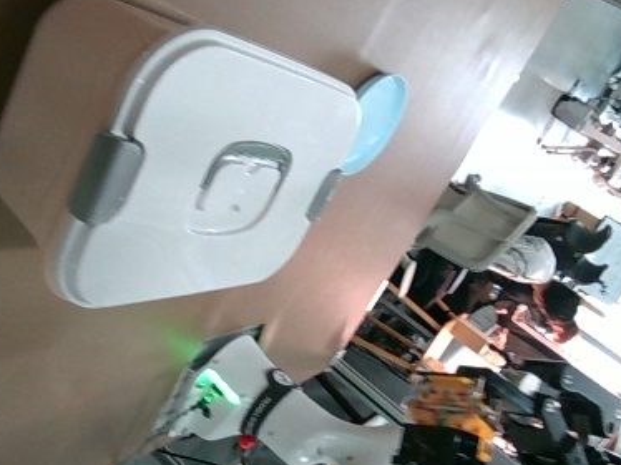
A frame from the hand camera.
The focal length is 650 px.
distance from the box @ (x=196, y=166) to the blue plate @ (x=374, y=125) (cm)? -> About 61.5 cm
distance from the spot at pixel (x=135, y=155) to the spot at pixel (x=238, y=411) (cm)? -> About 73.1 cm
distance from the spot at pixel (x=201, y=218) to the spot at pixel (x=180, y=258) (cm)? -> About 4.2 cm
